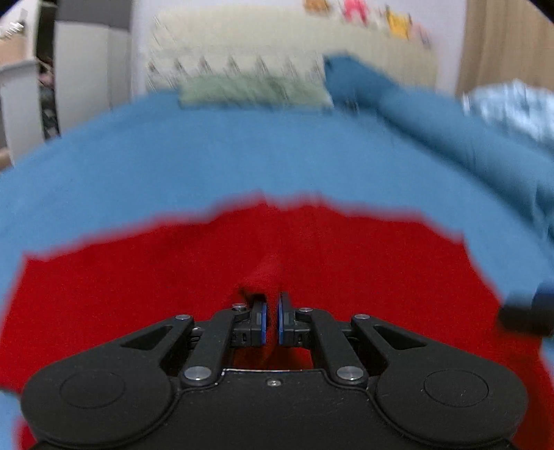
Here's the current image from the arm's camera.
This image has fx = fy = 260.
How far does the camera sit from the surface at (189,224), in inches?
It's roughly 10.4 in from the lens.

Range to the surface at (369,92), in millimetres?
About 1062 mm.

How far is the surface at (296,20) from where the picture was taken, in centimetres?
I'd say 99.7 cm.

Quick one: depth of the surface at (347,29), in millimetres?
That's 1026 mm.

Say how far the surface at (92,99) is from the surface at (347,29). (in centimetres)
About 140.0 cm, straight-line.

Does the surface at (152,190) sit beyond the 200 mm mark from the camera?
yes

